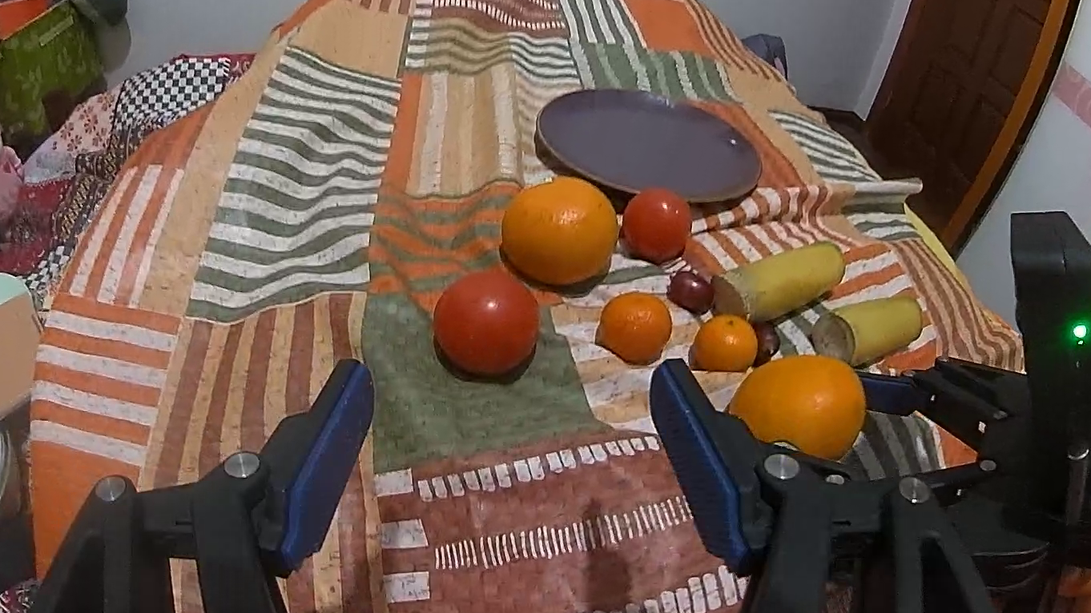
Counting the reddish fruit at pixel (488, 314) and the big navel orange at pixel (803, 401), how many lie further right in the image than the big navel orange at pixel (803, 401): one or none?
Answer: none
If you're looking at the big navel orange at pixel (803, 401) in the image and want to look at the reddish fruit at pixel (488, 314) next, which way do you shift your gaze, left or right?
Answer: left
